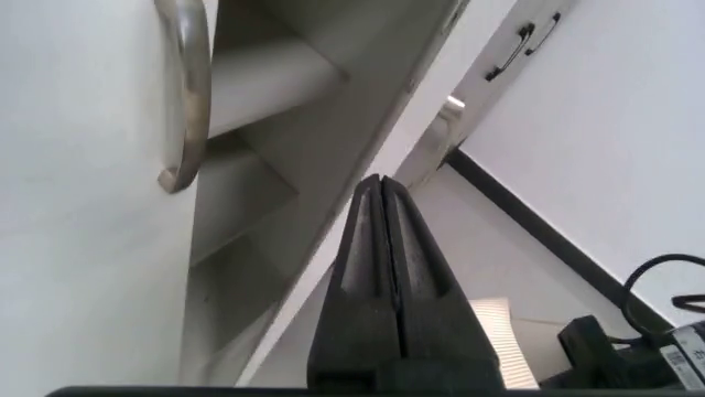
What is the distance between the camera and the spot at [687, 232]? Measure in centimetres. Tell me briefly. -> The camera is separated from the spot at [687, 232] by 105.6 cm.
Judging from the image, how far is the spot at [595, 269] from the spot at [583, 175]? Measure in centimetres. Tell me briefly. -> The distance of the spot at [595, 269] from the spot at [583, 175] is about 33.9 cm.
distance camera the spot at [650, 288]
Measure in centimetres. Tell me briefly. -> The spot at [650, 288] has a depth from the camera of 106.7 cm.
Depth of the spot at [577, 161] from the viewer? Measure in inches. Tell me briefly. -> The spot at [577, 161] has a depth from the camera of 45.3 in.
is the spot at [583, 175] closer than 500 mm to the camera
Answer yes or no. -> No
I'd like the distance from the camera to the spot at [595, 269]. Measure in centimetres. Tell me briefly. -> From the viewpoint of this photo, the spot at [595, 269] is 122.5 cm away.
